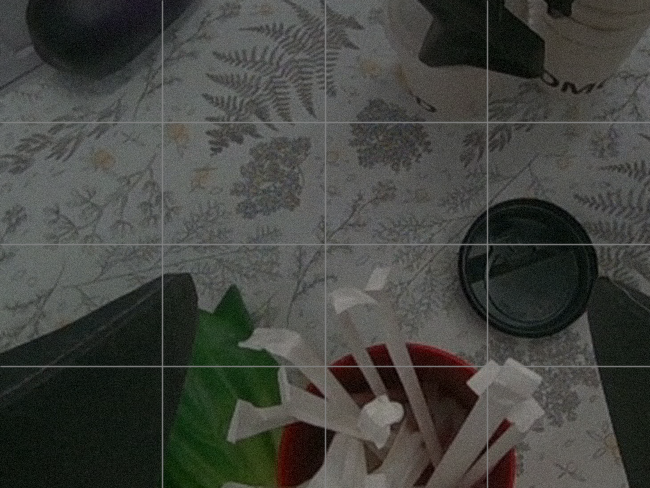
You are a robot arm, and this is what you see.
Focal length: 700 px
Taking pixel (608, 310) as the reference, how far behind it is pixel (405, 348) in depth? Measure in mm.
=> roughly 183 millimetres
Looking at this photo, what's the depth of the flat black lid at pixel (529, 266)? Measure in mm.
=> roughly 460 millimetres
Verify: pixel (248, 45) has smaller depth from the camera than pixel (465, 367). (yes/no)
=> no
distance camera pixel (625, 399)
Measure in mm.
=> roughly 124 millimetres
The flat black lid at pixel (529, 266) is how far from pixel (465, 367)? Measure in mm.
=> roughly 156 millimetres
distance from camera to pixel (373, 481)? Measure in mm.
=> roughly 242 millimetres
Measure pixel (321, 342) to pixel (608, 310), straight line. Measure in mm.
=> roughly 356 millimetres
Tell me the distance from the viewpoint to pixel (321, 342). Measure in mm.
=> roughly 480 millimetres
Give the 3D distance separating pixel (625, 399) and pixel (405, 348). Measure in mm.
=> roughly 194 millimetres
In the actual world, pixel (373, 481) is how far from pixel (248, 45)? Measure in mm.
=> roughly 402 millimetres
